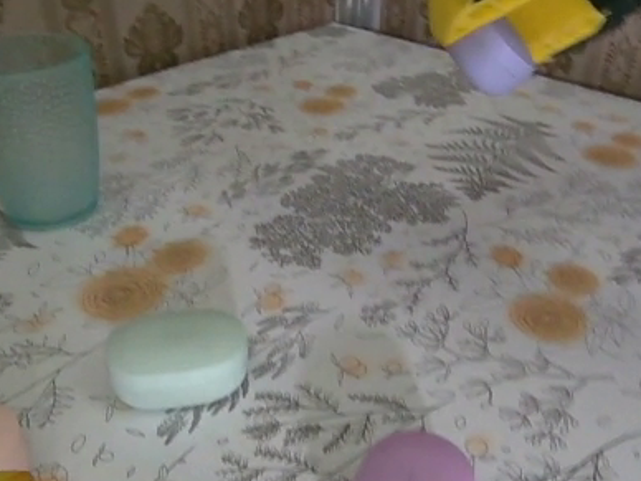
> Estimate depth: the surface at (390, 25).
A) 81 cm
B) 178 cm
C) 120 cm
A) 81 cm
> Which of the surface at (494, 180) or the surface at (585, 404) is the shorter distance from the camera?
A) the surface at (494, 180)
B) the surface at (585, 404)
B) the surface at (585, 404)
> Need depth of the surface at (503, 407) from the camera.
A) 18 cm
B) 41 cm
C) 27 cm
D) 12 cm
C) 27 cm
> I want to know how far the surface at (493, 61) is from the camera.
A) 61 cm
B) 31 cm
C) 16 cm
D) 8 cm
B) 31 cm
